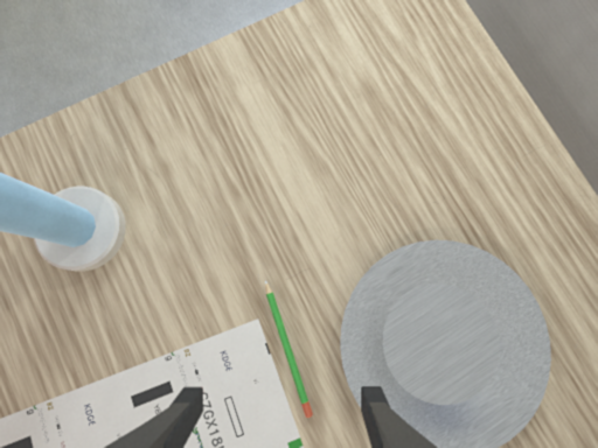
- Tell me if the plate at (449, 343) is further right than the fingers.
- Yes
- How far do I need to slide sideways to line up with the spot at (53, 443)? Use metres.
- Left 0.244 m
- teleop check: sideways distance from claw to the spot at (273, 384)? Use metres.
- Left 0.025 m
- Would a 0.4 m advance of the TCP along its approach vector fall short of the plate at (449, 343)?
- No
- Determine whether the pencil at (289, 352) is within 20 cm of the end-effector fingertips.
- No
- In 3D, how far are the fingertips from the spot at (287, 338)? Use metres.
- 0.287 m
